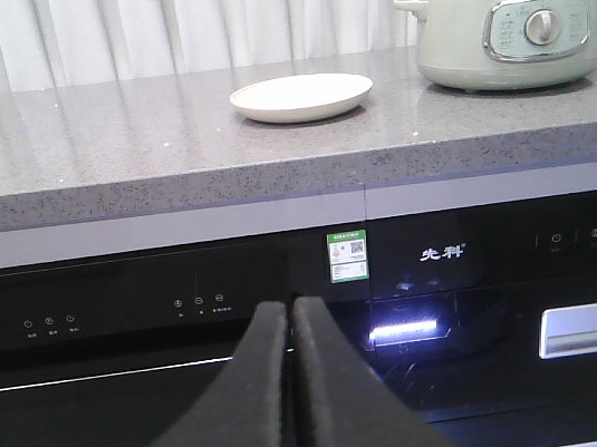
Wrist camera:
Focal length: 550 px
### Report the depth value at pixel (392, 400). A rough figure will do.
It's roughly 8 centimeters from the lens.

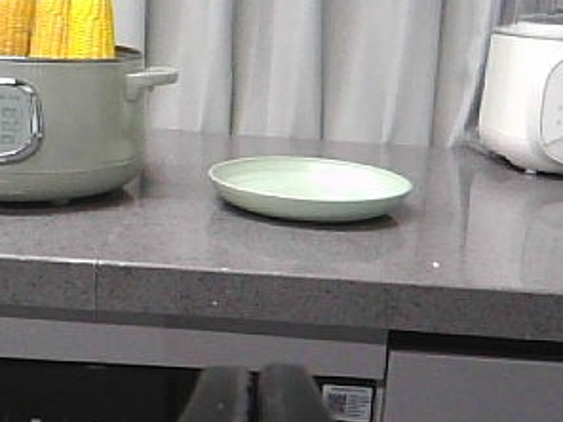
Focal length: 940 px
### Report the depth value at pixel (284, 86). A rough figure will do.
It's roughly 133 centimeters from the lens.

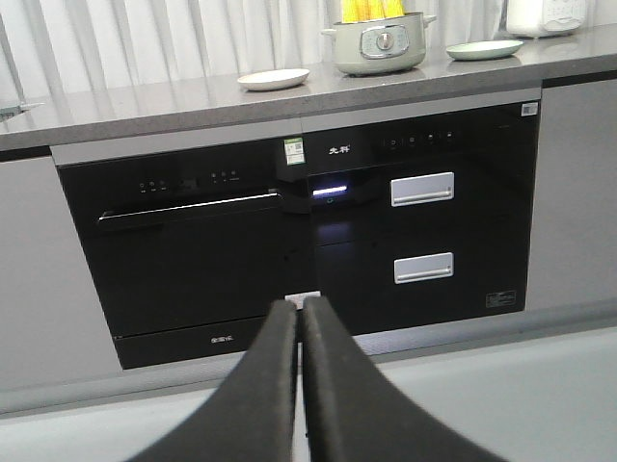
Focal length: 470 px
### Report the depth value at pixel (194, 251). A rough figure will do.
It's roughly 125 centimeters from the lens.

